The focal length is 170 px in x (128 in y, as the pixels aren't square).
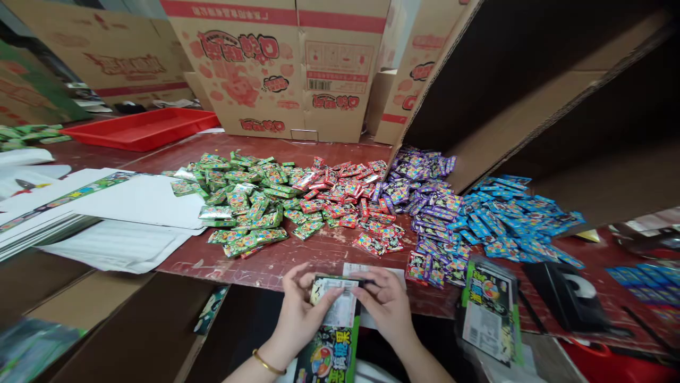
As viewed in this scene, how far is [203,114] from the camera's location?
104.1 cm

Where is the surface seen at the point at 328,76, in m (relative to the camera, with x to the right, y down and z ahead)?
(-0.043, -0.622, 0.693)

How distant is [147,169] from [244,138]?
1.522ft

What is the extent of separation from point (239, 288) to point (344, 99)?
1.192m

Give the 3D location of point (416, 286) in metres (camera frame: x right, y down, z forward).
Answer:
(0.179, 0.294, 0.383)

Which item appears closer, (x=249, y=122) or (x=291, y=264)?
(x=291, y=264)

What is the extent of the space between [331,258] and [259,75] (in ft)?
3.121

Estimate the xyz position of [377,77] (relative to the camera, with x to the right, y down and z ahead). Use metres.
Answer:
(0.193, -0.744, 0.840)

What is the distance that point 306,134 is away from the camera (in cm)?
93.6

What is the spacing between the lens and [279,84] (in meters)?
0.723

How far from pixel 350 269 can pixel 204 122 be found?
1.255 meters

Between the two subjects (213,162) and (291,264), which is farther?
(213,162)

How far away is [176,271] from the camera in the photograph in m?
0.387

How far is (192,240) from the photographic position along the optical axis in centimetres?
44.5

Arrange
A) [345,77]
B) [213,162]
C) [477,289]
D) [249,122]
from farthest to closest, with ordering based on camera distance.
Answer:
[249,122] → [345,77] → [213,162] → [477,289]

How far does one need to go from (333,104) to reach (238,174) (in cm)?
60.9

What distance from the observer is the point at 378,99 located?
87.4 centimetres

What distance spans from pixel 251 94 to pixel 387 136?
0.716m

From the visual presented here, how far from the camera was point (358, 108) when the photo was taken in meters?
0.811

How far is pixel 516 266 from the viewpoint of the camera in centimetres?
46.0

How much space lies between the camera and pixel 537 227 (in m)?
0.453

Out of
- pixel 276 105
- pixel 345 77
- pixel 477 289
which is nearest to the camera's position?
pixel 477 289

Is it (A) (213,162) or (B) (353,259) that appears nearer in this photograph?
(B) (353,259)
